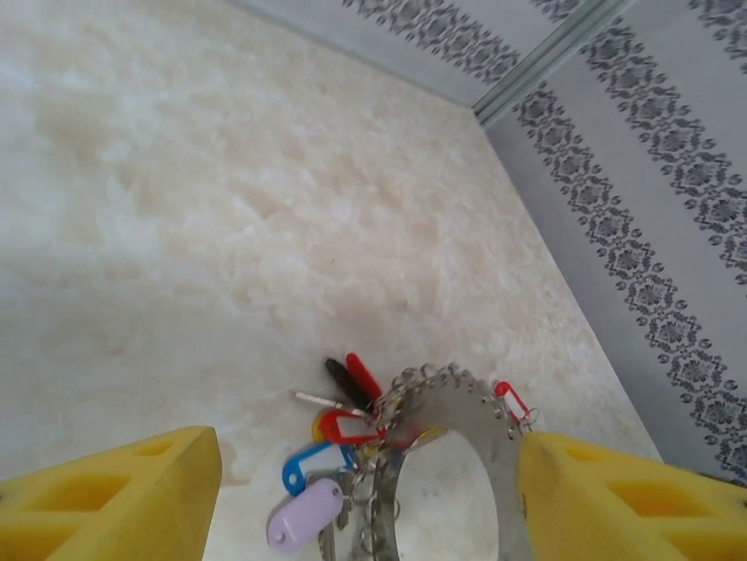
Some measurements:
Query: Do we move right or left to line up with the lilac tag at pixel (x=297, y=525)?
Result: Left
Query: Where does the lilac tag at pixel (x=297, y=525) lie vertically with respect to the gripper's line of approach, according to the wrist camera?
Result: Down 14.9cm
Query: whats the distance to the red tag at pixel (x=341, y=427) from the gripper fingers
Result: 20.4cm
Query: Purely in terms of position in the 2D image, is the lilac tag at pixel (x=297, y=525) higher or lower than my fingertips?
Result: Lower
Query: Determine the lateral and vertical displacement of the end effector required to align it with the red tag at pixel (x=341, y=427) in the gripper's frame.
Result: Left 1.7cm / down 13.6cm
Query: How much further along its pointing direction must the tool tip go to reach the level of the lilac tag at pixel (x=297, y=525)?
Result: 9.2cm
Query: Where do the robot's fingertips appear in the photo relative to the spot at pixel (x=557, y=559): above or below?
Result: Above
